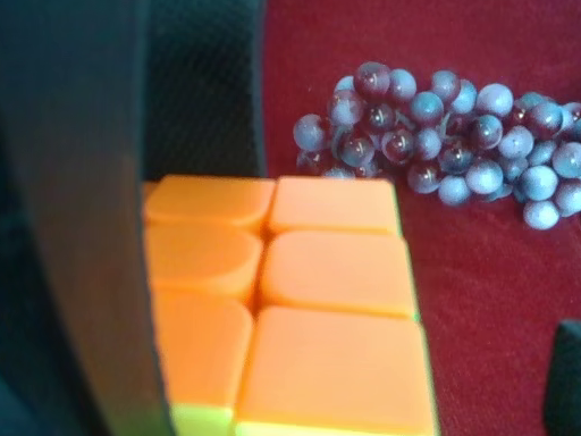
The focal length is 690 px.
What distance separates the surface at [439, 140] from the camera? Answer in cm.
I'd say 35.5 cm.

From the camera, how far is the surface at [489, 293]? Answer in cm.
The depth is 36.0 cm.

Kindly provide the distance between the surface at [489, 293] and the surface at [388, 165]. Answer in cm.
Close to 8.5 cm.

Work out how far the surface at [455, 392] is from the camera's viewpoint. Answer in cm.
That's 33.3 cm.

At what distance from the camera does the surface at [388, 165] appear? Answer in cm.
Depth: 36.7 cm.

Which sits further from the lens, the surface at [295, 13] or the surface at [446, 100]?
It's the surface at [295, 13].

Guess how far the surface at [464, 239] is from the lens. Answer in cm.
Roughly 37.6 cm from the viewpoint.

